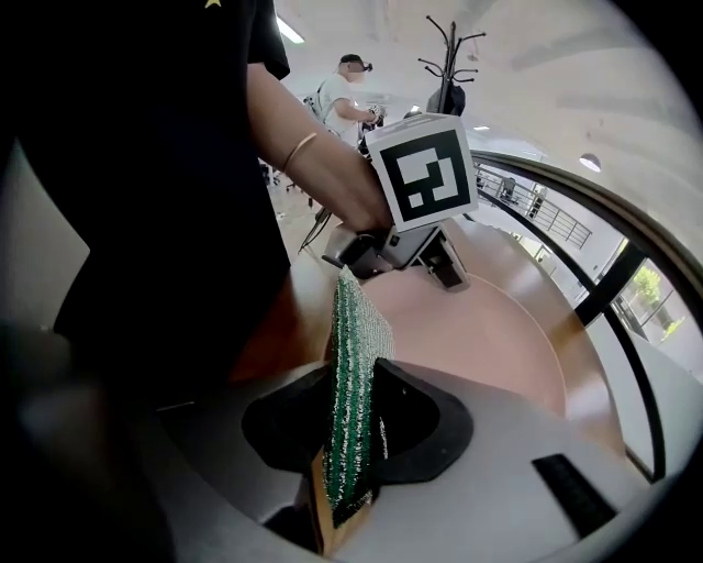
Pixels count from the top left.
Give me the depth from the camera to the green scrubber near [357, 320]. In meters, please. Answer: ~0.104 meters
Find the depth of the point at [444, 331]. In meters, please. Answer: ~0.172 meters
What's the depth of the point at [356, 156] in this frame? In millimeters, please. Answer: ~111 millimeters
